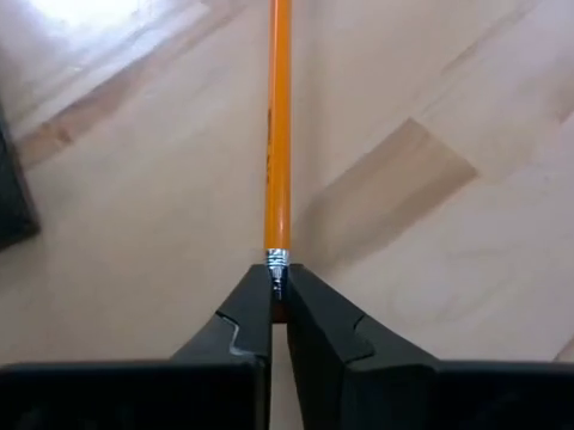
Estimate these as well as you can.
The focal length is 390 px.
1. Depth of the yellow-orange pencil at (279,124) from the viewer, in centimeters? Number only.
13.2
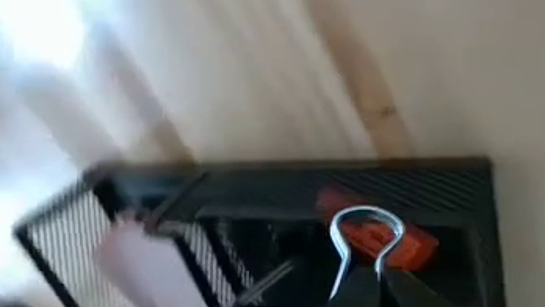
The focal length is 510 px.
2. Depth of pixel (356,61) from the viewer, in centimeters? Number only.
17.1
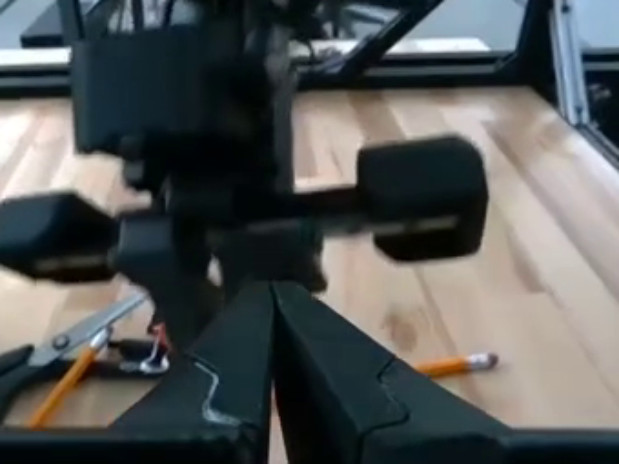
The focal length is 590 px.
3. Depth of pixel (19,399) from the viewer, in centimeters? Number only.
33.8
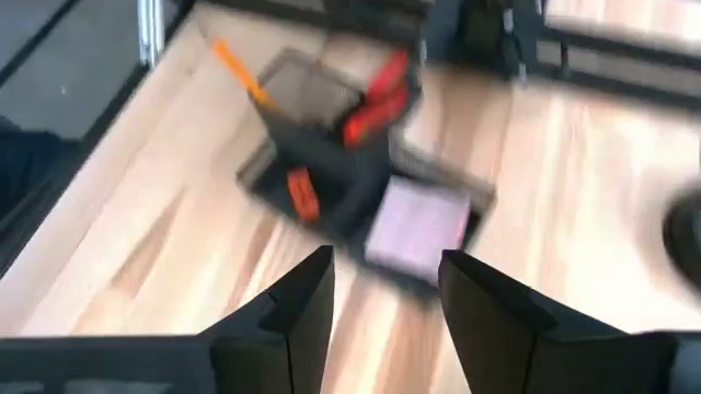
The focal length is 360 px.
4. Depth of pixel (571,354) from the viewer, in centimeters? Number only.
5.0
